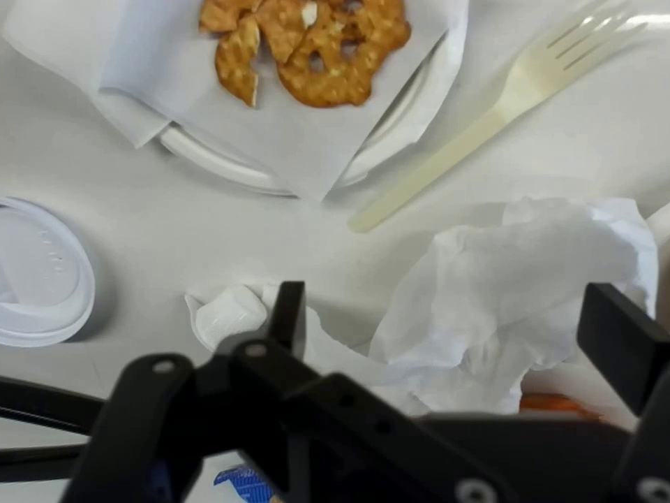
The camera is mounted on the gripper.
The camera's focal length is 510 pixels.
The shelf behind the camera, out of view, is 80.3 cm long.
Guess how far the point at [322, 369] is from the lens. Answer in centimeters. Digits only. 31.3
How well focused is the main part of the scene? Fairly sharp
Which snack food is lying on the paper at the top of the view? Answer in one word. Pretzels
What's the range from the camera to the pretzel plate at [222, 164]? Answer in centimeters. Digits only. 23.7
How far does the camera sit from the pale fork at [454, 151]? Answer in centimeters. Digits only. 23.4
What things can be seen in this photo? Pretzels on a paper-lined plate, a fork, a white lid, crumpled white paper, a small white container, a blue wrapper and a black gripper.
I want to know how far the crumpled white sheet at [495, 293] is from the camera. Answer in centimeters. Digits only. 22.1
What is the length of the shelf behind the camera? 80.3 cm
